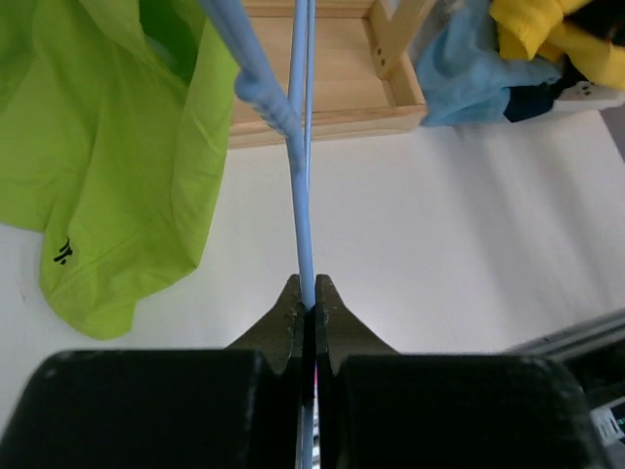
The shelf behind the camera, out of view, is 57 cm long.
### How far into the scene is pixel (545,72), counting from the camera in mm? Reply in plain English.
Pixel (545,72) sits 524 mm from the camera.

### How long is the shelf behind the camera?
The shelf behind the camera is 57 cm long.

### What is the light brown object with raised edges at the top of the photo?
A wooden box or tray.

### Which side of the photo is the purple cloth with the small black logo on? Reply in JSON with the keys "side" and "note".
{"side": "left", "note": "The cloth with the small black logo is bright green, not purple."}

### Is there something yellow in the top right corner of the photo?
Yes, a yellow cloth.

